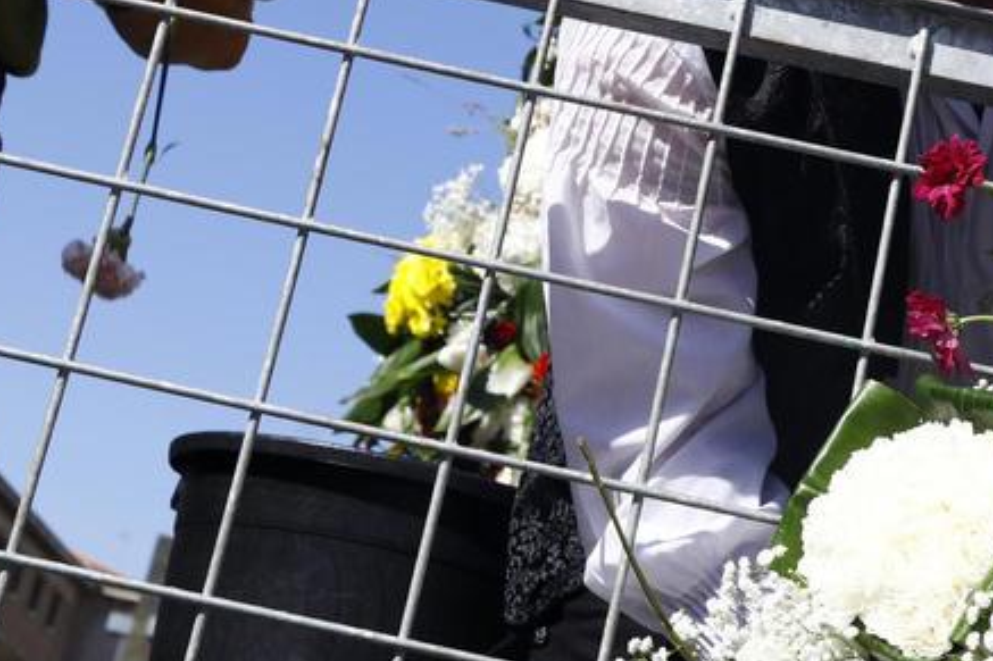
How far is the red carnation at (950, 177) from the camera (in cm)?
245.7
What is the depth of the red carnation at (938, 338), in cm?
260.0
